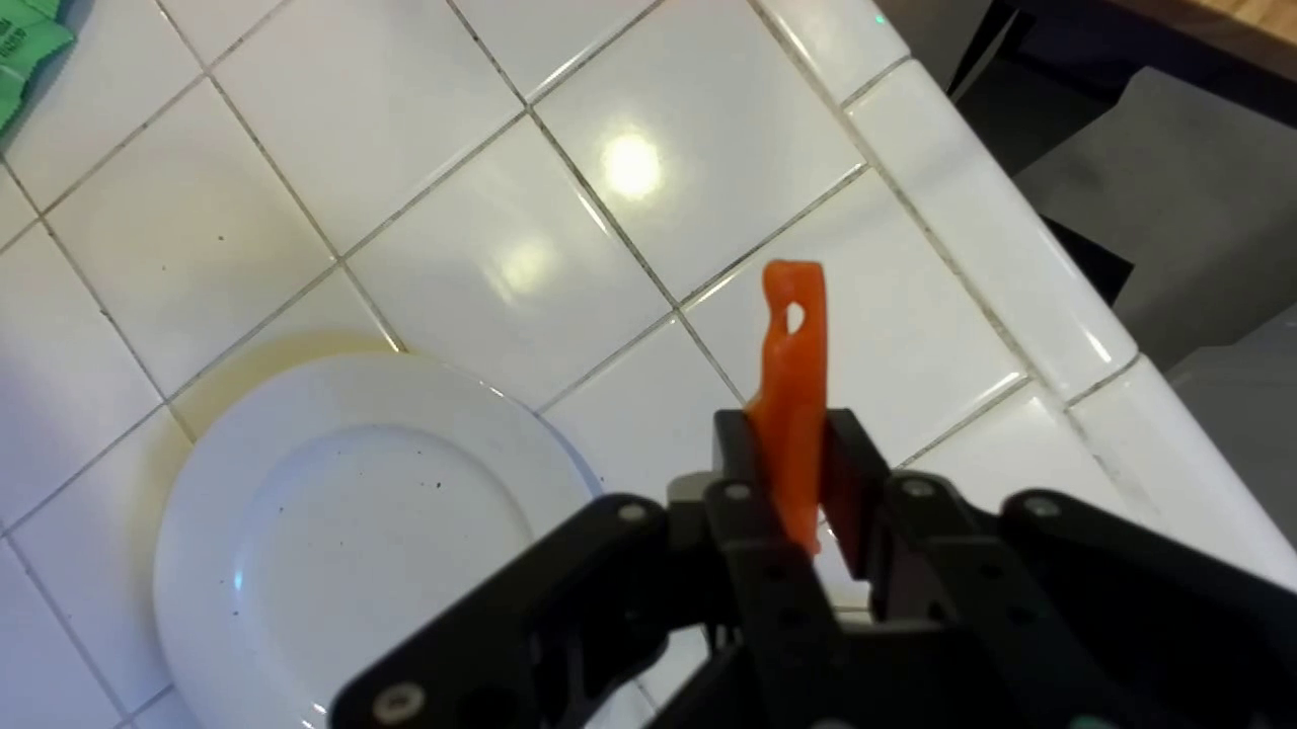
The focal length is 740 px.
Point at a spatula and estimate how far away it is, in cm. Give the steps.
Position in the image: (796, 354)
Edges: (747, 405), (826, 409)
Apparent span = √((826 - 747)² + (409 - 405)²) = 79 px
True span ≈ 1.7 cm
Distance = focal length × true span / apparent span = 740 × 1.7 / 79 = 15.9 cm
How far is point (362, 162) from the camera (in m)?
0.342
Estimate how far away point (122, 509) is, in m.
0.362
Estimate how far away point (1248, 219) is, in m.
1.146
